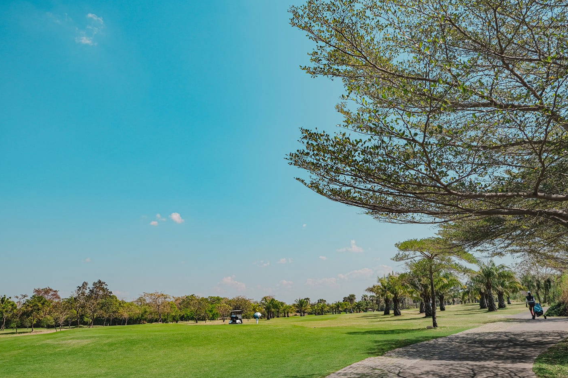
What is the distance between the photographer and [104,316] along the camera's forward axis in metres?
55.9

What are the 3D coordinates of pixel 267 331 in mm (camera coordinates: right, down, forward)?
(-1114, 9626, 21211)

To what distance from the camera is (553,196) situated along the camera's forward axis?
7899mm

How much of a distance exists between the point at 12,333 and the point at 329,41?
59.3 m

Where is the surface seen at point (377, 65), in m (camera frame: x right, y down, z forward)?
(2.27, -3.01, 7.77)

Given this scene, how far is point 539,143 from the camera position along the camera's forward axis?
6.89 meters

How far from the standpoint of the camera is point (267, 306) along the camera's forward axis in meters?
78.5

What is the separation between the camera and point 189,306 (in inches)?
2674

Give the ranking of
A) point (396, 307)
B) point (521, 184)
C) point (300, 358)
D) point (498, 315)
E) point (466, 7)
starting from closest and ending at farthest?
1. point (466, 7)
2. point (521, 184)
3. point (300, 358)
4. point (498, 315)
5. point (396, 307)

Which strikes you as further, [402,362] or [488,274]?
[488,274]

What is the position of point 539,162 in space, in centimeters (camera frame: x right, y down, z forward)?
(634, -66, 802)

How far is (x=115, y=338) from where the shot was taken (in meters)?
17.8

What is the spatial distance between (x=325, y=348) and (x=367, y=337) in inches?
201

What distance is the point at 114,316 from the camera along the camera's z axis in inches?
2289

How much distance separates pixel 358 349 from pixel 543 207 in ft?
28.2

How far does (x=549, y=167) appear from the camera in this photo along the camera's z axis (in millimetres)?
7832

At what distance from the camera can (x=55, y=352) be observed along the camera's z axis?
1487cm

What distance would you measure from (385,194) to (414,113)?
208 centimetres

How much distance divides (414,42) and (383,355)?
1029 centimetres

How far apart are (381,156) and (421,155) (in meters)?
0.83

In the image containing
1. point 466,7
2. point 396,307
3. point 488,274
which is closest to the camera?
point 466,7

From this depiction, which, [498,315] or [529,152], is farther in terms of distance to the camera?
[498,315]
